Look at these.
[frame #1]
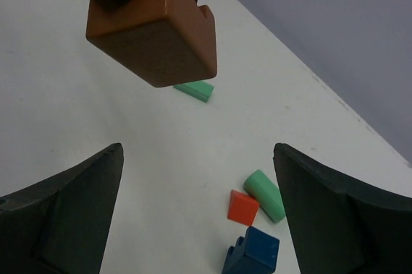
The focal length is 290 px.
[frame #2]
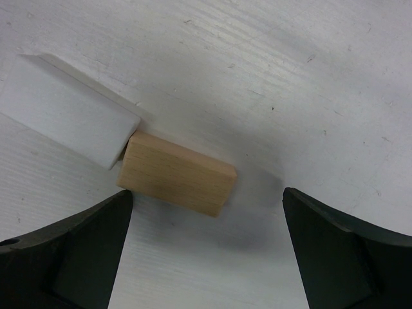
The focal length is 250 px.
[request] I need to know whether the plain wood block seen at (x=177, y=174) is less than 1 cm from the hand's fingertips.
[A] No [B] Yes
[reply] A
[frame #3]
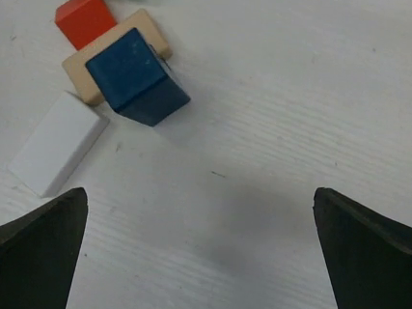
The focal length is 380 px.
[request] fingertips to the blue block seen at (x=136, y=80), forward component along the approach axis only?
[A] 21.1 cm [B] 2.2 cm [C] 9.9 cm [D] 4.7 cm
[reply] D
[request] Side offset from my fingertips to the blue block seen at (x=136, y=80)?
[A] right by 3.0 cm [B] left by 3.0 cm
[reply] B
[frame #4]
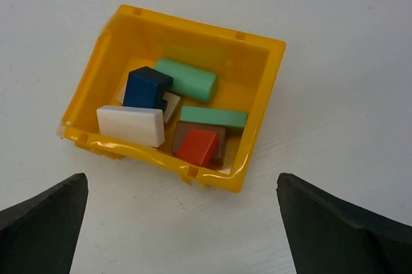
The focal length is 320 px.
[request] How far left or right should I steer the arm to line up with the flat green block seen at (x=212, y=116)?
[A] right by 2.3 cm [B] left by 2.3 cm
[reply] A
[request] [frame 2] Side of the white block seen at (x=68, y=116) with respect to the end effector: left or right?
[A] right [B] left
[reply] B
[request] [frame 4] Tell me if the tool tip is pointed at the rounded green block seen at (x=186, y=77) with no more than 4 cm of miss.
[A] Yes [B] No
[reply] B
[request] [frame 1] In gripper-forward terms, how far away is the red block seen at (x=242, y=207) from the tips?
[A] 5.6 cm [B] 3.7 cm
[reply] B
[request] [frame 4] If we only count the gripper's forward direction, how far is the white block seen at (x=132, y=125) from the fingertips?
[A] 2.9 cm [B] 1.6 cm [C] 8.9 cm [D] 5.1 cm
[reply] C
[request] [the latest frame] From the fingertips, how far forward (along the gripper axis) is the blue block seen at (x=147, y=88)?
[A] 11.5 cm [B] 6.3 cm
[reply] A
